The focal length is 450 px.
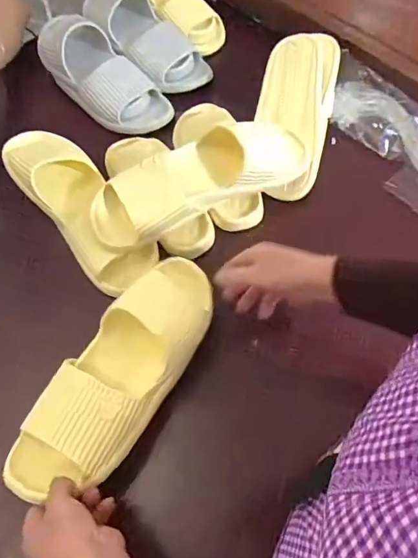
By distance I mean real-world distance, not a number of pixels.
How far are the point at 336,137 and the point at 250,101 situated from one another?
8.52 inches

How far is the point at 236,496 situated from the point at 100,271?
32.9 cm

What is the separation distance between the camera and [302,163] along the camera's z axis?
0.630 m

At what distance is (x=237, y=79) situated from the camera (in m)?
0.878

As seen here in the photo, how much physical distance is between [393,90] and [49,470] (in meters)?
0.704

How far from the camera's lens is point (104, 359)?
1.648ft

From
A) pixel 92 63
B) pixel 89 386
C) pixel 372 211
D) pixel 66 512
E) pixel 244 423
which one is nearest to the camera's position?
pixel 66 512

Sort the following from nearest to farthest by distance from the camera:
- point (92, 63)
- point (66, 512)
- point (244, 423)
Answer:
1. point (66, 512)
2. point (244, 423)
3. point (92, 63)

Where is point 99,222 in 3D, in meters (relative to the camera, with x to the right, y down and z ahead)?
(-0.144, -0.075, 0.596)

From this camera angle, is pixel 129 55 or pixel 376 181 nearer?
pixel 376 181

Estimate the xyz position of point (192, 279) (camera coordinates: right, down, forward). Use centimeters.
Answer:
(-2.0, 0.1, 55.3)

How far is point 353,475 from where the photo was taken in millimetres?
253

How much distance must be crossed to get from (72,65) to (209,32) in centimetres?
27.3

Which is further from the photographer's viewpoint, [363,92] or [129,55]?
[129,55]

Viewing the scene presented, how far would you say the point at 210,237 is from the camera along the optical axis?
650 millimetres

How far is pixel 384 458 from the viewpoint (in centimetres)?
23.8

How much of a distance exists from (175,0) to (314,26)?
0.268 metres

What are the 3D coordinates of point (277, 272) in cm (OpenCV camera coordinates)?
(7.4, -0.8, 49.1)

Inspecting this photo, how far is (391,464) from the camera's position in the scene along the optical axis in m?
0.232

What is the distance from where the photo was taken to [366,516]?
0.703 ft

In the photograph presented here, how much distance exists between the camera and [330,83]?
71.0 cm

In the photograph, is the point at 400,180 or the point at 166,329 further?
the point at 400,180

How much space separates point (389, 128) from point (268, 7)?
0.371 metres
